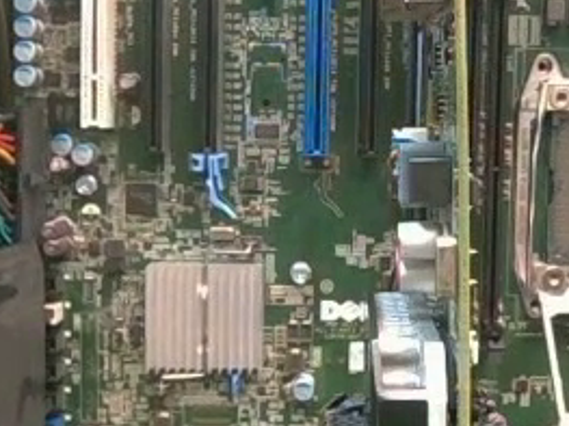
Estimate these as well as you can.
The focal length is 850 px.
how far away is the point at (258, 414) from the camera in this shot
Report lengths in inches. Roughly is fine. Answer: Looks like 13 in.
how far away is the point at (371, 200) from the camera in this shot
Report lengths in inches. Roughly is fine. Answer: Looks like 13 in.
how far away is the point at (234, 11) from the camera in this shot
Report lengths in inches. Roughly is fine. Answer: Looks like 13 in.
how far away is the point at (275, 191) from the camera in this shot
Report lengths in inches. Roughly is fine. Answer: Looks like 13 in.
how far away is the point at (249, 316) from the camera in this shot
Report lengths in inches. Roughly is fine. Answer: Looks like 13 in.
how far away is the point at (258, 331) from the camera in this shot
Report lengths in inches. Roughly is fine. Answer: Looks like 13 in.
